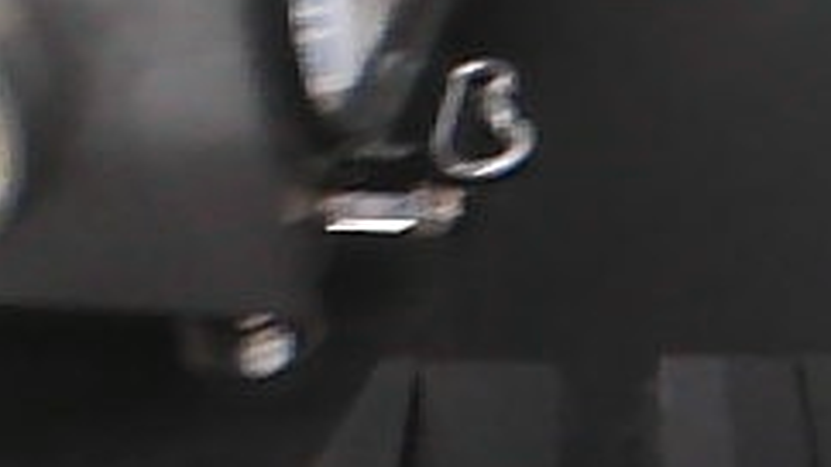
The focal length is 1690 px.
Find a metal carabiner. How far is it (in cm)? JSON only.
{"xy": [496, 87], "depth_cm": 78.8}
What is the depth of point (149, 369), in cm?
63.5
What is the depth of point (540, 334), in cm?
63.8
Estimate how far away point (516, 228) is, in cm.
70.1
